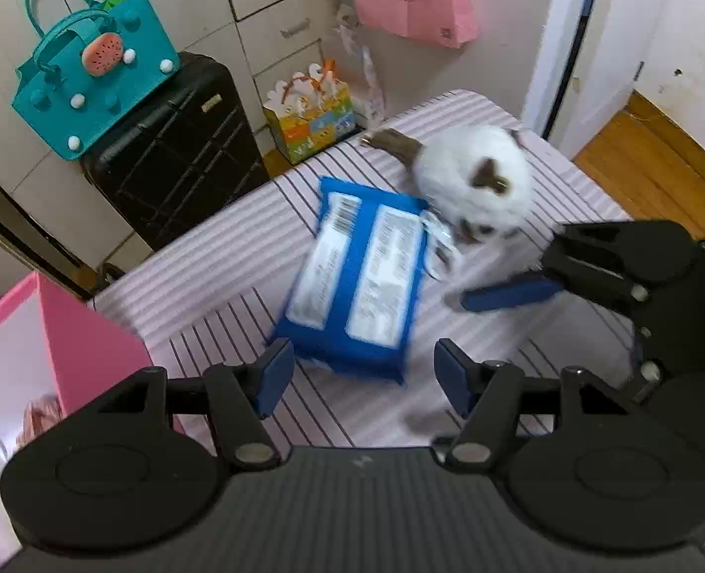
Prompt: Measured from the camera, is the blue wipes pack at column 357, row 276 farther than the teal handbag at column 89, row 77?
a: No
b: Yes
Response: a

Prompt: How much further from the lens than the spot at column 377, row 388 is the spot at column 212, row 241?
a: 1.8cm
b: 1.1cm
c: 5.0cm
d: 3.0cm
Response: c

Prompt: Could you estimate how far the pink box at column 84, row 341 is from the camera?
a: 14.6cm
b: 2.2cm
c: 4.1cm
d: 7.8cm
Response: a

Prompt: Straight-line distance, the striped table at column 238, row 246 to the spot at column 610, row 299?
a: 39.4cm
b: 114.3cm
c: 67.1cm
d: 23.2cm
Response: d

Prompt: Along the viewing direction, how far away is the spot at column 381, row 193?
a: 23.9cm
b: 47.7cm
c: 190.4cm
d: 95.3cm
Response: a

